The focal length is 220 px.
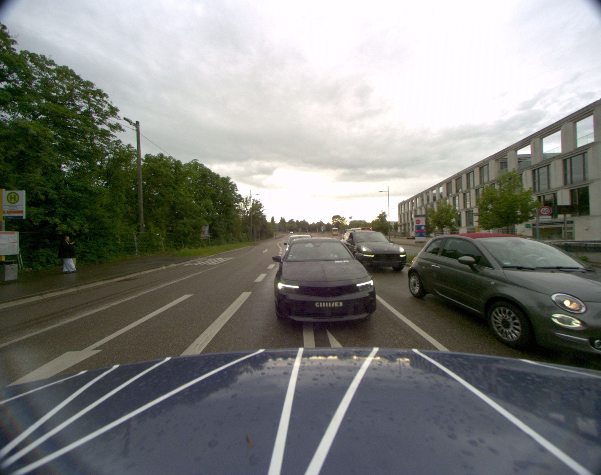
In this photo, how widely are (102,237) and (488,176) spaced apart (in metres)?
55.8

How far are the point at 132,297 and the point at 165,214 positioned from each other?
17630mm

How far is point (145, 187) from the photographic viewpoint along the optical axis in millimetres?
21778

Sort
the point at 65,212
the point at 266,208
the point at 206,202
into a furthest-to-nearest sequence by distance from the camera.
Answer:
the point at 266,208
the point at 206,202
the point at 65,212

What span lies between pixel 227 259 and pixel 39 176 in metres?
10.3

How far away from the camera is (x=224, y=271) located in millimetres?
11095

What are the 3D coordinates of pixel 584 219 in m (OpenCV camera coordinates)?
(32.39, -2.03, 25.07)

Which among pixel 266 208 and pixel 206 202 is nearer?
pixel 206 202

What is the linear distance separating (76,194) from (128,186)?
19.3ft

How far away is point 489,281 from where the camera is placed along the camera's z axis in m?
3.19

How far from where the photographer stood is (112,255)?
1501 cm

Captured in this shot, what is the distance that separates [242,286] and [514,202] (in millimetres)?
21409

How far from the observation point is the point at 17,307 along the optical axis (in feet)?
19.9

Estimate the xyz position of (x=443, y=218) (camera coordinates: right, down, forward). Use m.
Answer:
(16.55, -2.24, 25.45)

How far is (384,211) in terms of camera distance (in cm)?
4759

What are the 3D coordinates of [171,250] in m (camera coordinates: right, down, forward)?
(-12.75, 1.30, 21.99)

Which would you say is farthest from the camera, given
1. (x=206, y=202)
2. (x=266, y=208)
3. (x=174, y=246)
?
(x=266, y=208)

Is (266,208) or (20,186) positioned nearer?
(20,186)

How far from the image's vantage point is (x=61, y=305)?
628cm

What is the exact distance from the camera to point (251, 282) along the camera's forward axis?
8079mm

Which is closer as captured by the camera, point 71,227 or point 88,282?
point 88,282

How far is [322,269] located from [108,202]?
17.4 m

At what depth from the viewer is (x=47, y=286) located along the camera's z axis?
8.02 meters
